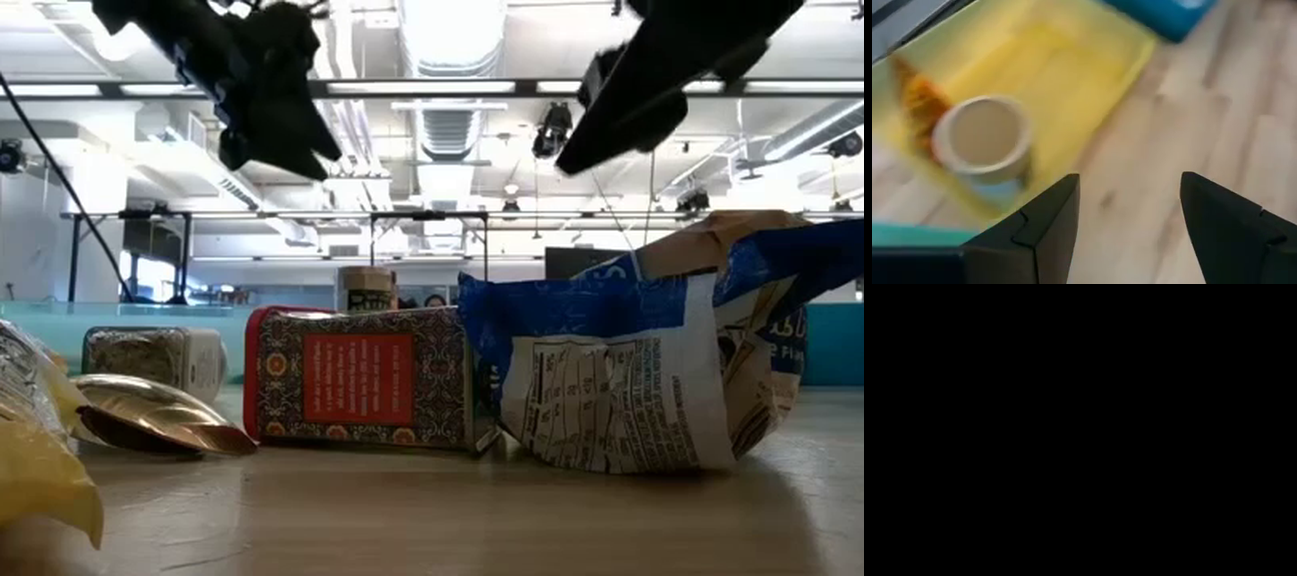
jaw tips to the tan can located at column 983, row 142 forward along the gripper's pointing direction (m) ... 0.08
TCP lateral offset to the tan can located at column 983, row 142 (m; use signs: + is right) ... -0.09
